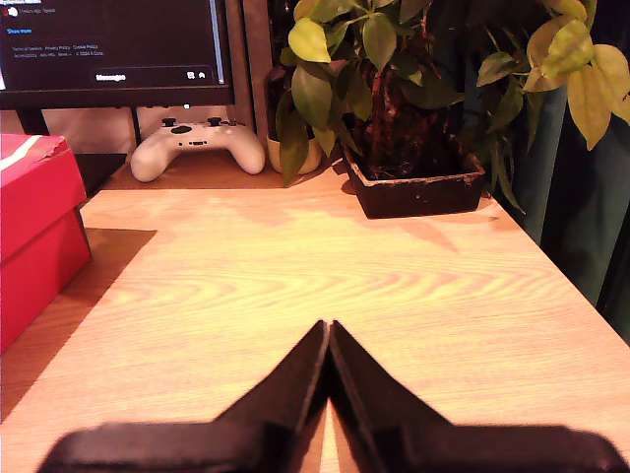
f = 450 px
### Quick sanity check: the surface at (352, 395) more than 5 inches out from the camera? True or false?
false

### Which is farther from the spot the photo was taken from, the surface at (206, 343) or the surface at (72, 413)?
the surface at (206, 343)

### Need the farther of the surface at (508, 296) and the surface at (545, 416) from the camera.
the surface at (508, 296)

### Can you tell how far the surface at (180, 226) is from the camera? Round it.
18 inches

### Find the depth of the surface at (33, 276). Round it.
13 inches

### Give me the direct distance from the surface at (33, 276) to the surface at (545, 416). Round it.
14 inches

